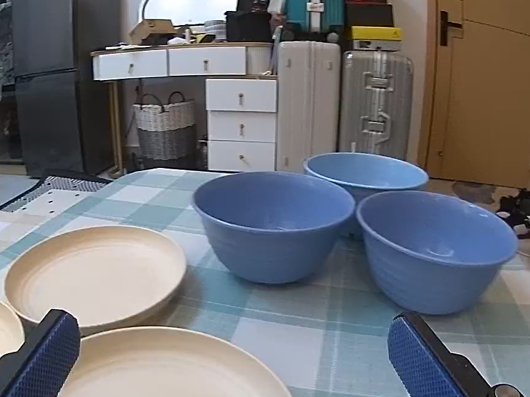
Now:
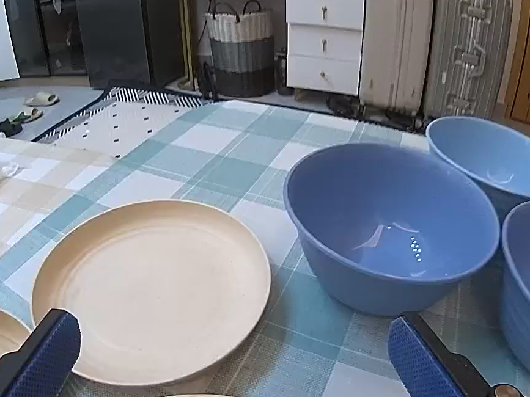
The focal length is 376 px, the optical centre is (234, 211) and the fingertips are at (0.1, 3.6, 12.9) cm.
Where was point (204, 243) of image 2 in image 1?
[134, 254]
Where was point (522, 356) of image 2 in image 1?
[404, 302]
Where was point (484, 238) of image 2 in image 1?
[344, 215]
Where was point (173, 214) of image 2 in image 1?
[111, 237]
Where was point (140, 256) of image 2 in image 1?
[86, 262]
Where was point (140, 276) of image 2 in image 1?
[87, 274]
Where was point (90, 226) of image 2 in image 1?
[46, 244]
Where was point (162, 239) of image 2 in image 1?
[103, 250]
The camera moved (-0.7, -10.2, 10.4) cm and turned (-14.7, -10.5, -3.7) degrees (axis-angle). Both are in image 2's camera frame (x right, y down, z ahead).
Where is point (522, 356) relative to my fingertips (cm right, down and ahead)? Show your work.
Same point in image 1: (404, 302)
Lens distortion: too large to triangulate
Estimated depth ≈ 21.0 cm
Right of the camera ≈ 22.3 cm
Down from the camera ≈ 11.2 cm
From the fingertips = (right, down, depth) - fingertips = (22.3, 11.2, 21.0) - (0.1, 3.6, 12.9) = (22.2, 7.6, 8.1) cm
Would the fingertips close on that exact spot? no
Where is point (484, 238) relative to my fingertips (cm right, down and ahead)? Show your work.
Same point in image 1: (344, 215)
Lens distortion: noticeable, but triangulation still works here
Without the rotation = (344, 215) rotated by (14.7, 10.5, 3.7) degrees = (432, 123)
Shift in y = 123 - 238 = -115 px
Pixels from centre = 123 - 211 = -88 px
Depth = (focal length × move down - pixels from centre × move ahead) / shift = (376 × (-10.2) - (-88) × 10.4) / (-115) = (-3835.2 - (-915.2)) / (-115) = -2920 / (-115) = 25.4 cm
Right of the camera ≈ 20.2 cm
Down from the camera ≈ 2.2 cm
From the fingertips = (right, down, depth) - fingertips = (20.2, 2.2, 25.4) - (0.1, 3.6, 12.9) = (20.1, -1.4, 12.5) cm
Would the fingertips close on that exact spot? no
